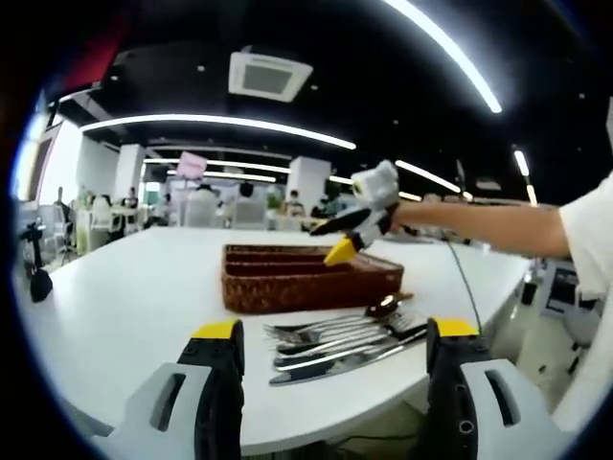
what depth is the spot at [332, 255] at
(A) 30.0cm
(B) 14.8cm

A

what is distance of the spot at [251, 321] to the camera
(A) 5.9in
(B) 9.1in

B

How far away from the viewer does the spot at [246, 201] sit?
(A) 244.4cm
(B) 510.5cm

A

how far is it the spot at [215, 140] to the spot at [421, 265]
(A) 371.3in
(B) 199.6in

B

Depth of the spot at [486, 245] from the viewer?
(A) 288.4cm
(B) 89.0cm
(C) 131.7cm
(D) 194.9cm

C

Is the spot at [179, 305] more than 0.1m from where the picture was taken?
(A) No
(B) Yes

B

